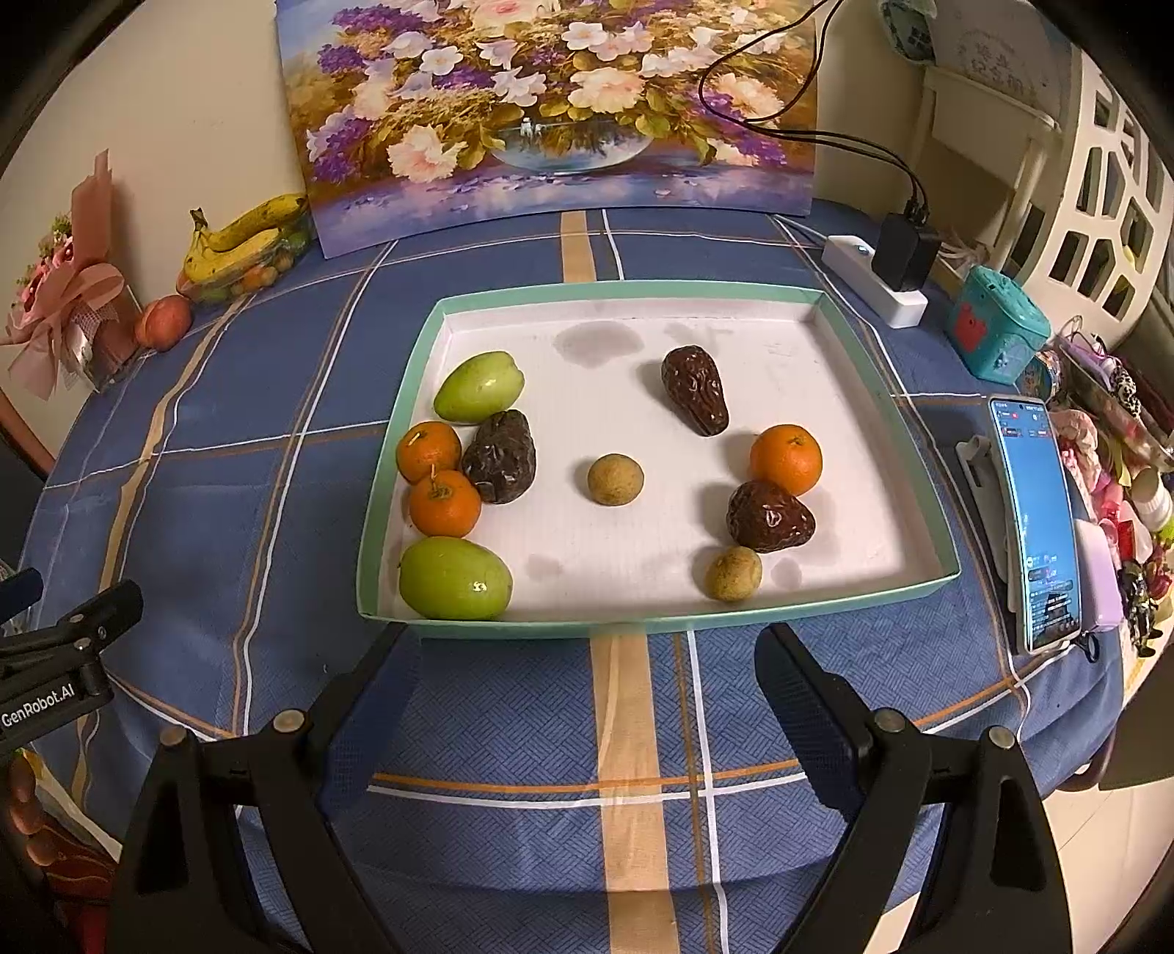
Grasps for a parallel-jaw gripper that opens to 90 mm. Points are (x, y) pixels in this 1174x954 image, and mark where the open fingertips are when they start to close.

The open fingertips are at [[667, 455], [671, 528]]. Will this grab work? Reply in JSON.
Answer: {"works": false, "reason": "misses"}

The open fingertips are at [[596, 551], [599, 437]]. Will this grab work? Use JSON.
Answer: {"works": true}

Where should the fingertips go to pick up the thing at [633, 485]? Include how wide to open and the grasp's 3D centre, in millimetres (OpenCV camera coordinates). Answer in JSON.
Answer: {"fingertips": [[609, 544], [620, 443]], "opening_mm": 61, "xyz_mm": [15, -7, 228]}

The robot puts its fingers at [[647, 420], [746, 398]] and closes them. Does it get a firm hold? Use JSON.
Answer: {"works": true}

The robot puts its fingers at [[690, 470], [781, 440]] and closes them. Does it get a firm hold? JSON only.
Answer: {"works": false, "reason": "misses"}

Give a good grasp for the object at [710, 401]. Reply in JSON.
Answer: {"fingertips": [[654, 410], [732, 393]]}

